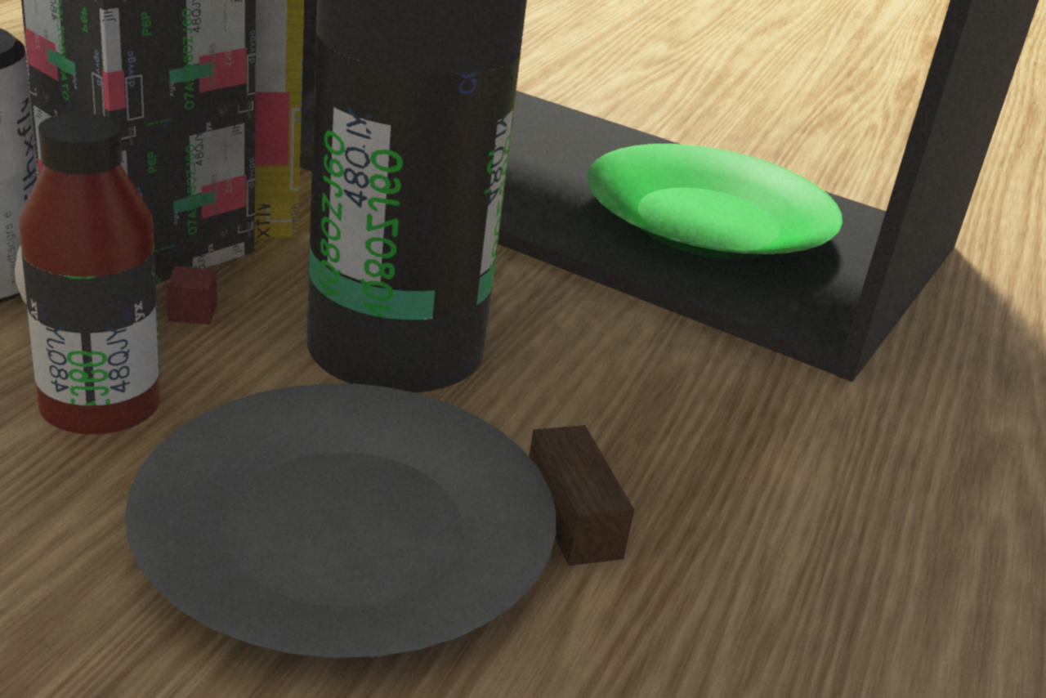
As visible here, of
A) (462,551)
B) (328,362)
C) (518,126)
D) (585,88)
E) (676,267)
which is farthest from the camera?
(585,88)

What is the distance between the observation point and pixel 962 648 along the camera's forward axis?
463 millimetres

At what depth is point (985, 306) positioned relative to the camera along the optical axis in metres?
0.716

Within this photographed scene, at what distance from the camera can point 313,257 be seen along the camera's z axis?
556mm

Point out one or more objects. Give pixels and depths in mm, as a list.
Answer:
- plate [340, 520]: 477 mm

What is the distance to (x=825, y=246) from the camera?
29.14 inches

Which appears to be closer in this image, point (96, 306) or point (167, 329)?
point (96, 306)

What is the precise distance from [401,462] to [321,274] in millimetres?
99

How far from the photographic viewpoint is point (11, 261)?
57.9 cm

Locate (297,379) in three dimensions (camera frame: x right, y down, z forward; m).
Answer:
(-0.105, 0.014, 0.564)

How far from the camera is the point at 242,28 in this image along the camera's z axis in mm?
593

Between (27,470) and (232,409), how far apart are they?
84 mm

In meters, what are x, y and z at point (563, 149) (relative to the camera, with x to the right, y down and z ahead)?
(0.028, -0.136, 0.824)

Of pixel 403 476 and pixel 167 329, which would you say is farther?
pixel 167 329

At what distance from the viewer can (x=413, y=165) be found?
505 mm

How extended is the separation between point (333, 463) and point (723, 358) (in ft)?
0.736

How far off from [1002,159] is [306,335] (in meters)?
0.605

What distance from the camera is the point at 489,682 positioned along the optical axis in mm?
420
